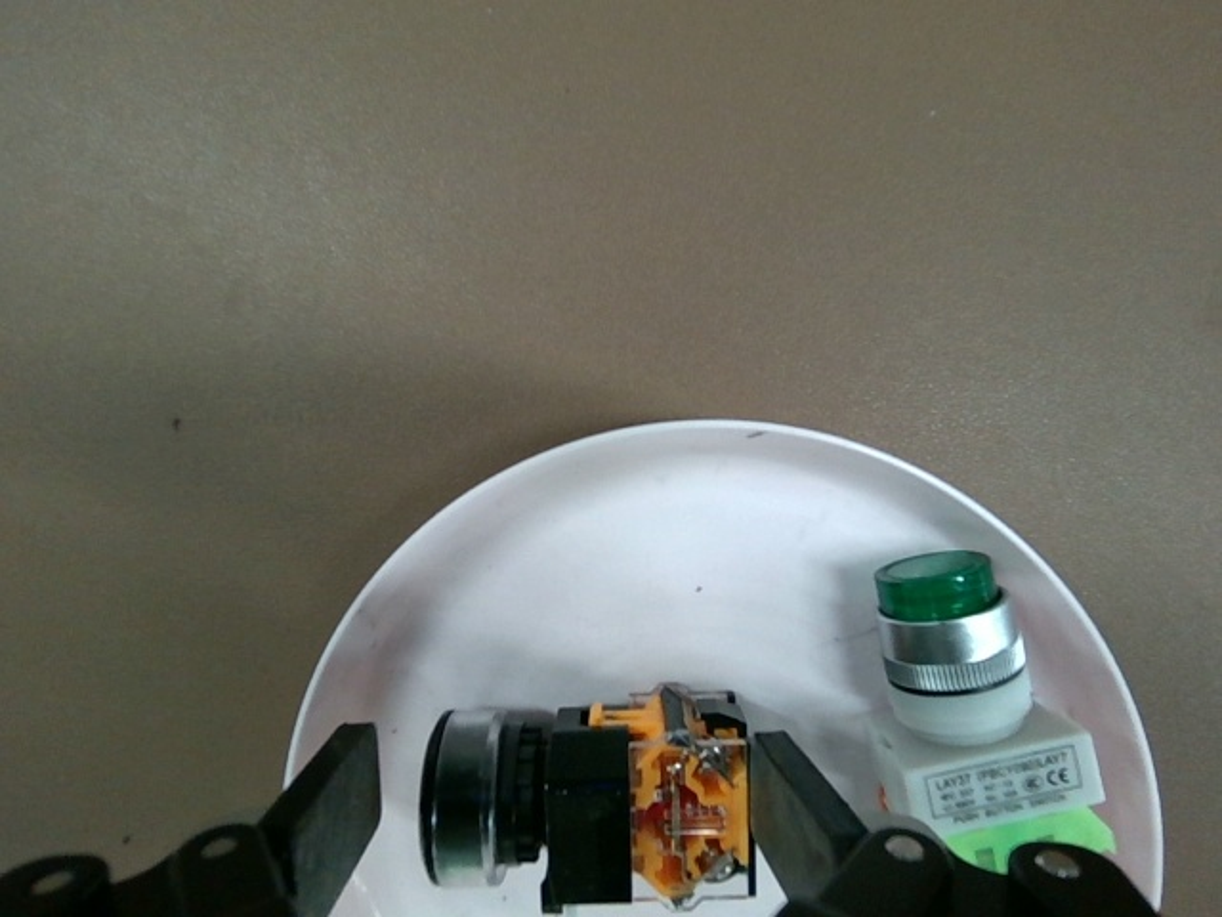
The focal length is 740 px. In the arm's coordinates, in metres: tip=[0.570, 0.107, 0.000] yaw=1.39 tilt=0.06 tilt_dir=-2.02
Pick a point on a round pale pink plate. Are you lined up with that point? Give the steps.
Round pale pink plate: at (629, 553)
Going straight down, the gripper lands at: (570, 746)
Gap right in the image ≈ 0.014 m
Gap up in the image ≈ 0.042 m
Image right, in the arm's axes = (cos(yaw), sin(yaw)) = (cos(1.39), sin(1.39)) = (0.180, 0.984)
Image up, in the arm's axes = (-sin(yaw), cos(yaw)) = (-0.984, 0.180)
Move = gap right × image right + gap up × image up = 0.014 × (0.180, 0.984) + 0.042 × (-0.984, 0.180) = (-0.039, 0.021) m
Goal = tip + move = (0.570, 0.107) + (-0.039, 0.021) = (0.531, 0.128) m
Length of the move = √((-0.039)² + 0.021²) = 0.044 m
Lined up (within 0.02 m)? 0.044 ≥ 0.02, so no
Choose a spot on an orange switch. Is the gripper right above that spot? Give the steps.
Orange switch: at (613, 803)
Going straight down, the gripper lands at: (570, 746)
Gap right in the image ≈ 0.011 m
Gap up in the image ≈ 0.001 m
Image right, in the arm's axes = (cos(yaw), sin(yaw)) = (cos(1.39), sin(1.39)) = (0.180, 0.984)
Image up, in the arm's axes = (-sin(yaw), cos(yaw)) = (-0.984, 0.180)
Move = gap right × image right + gap up × image up = 0.011 × (0.180, 0.984) + 0.001 × (-0.984, 0.180) = (0.001, 0.011) m
Goal = tip + move = (0.570, 0.107) + (0.001, 0.011) = (0.571, 0.118) m
Length of the move = √(0.001² + 0.011²) = 0.011 m
Lined up (within 0.02 m)? 0.011 < 0.02, so yes
